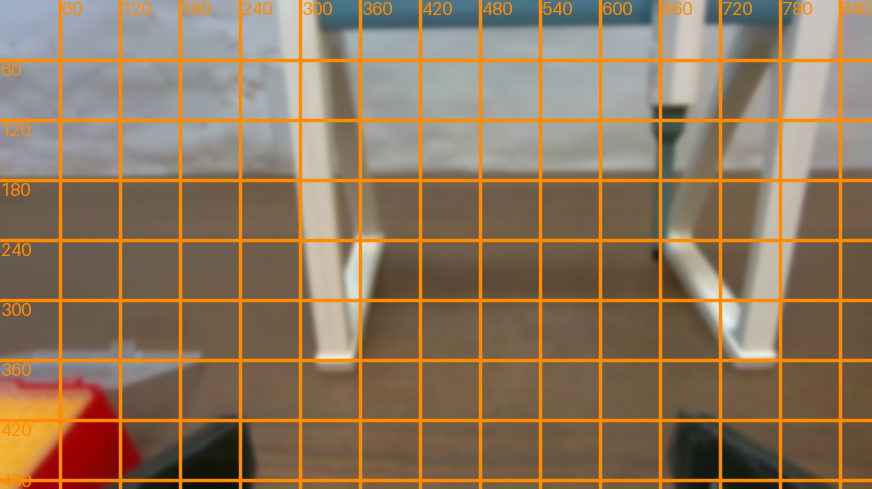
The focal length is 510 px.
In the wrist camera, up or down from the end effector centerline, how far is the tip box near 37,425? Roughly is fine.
Down: 110 mm.
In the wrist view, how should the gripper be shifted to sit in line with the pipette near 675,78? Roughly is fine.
Right: 104 mm; up: 37 mm.
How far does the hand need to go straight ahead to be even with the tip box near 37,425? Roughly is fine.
102 mm.
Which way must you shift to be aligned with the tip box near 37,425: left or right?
Left.
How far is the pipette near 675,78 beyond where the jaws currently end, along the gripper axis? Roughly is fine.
200 mm.
